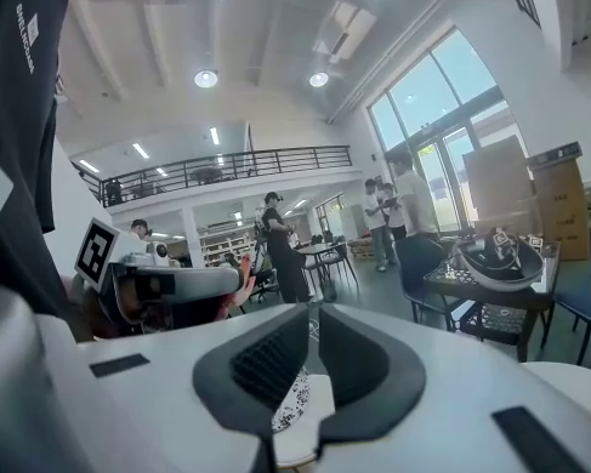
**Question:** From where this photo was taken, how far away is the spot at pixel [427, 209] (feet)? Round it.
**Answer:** 4 feet

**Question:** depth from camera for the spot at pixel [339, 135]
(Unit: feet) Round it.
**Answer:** 19 feet

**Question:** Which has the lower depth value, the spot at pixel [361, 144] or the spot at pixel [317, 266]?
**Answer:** the spot at pixel [317, 266]

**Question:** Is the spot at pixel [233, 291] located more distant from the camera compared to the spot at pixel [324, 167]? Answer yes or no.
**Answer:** no

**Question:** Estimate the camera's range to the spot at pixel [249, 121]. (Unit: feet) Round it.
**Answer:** 16 feet

